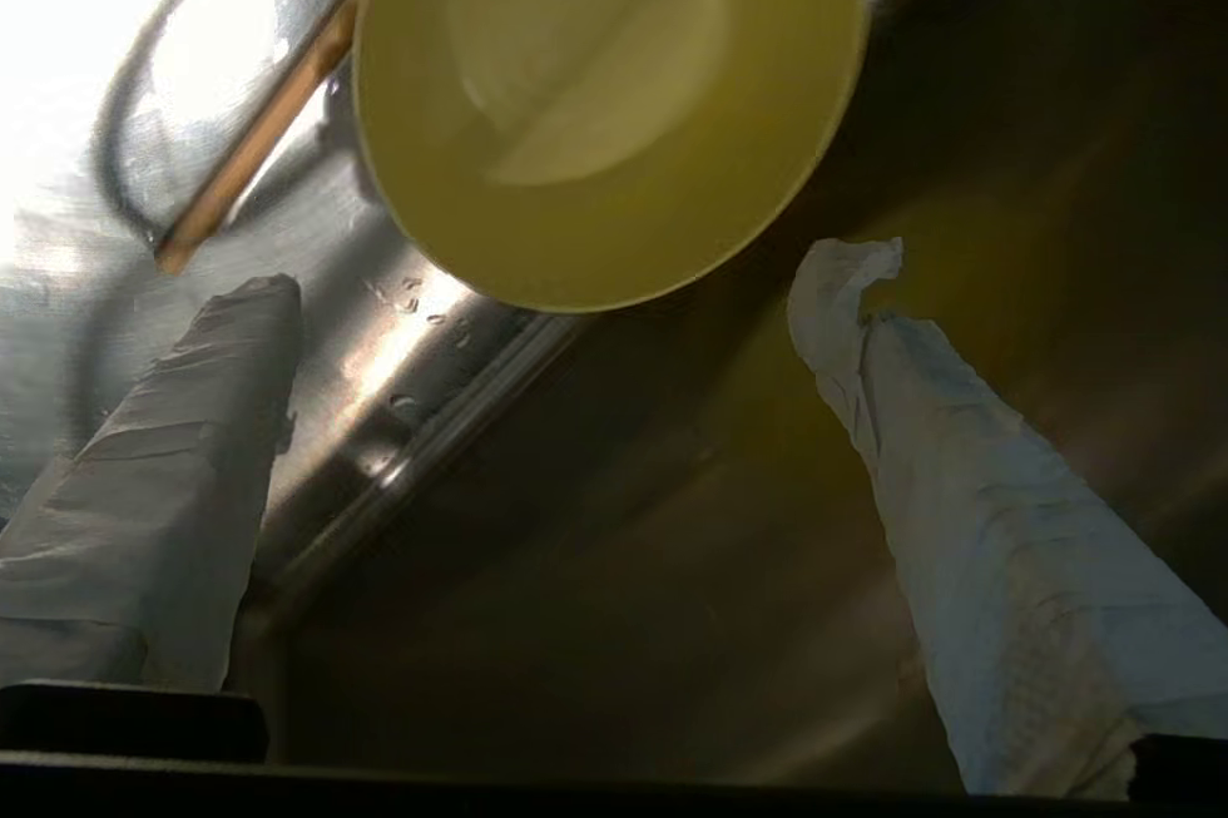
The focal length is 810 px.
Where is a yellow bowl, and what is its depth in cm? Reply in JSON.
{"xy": [608, 103], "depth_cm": 22.4}
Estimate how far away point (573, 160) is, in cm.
23.0
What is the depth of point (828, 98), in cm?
19.5
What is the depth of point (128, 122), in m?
0.213
